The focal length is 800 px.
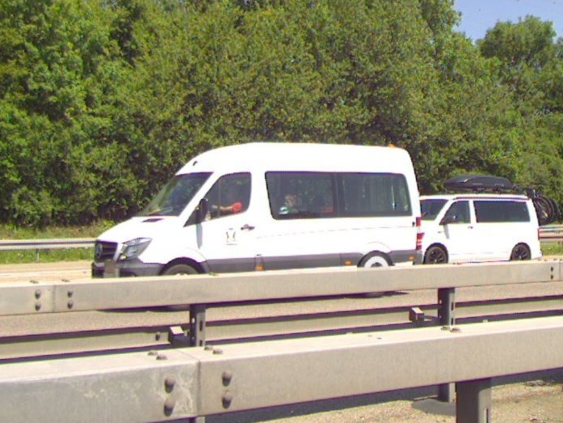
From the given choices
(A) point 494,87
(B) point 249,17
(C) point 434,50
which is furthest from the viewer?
(A) point 494,87

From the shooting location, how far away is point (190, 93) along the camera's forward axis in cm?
3805

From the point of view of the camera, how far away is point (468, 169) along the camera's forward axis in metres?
15.4

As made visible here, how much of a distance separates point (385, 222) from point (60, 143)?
21.1m

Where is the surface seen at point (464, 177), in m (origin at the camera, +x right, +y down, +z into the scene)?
(3.71, -0.67, 16.22)

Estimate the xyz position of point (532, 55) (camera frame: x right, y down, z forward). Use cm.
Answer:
(1956, -1164, 6186)

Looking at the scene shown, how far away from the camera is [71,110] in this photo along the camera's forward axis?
33.3m

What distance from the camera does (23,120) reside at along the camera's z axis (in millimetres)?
30774

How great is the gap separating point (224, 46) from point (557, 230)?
2014 cm

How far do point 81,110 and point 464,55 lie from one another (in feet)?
99.7

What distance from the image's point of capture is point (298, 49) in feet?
124

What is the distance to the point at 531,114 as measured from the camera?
58.5 metres

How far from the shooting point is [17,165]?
3137cm

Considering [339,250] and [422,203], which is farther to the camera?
[422,203]

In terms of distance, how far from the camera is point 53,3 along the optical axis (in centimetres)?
3253

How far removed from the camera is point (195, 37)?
123 ft

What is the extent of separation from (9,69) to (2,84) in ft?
2.23

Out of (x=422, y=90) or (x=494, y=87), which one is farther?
(x=494, y=87)

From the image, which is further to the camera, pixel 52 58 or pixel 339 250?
pixel 52 58

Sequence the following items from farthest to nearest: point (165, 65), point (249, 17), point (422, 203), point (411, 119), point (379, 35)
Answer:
1. point (411, 119)
2. point (379, 35)
3. point (249, 17)
4. point (165, 65)
5. point (422, 203)

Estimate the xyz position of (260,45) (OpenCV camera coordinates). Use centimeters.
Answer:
(-98, -743, 3690)

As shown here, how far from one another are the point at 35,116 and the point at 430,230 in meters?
20.7

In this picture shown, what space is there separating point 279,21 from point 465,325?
3298 cm
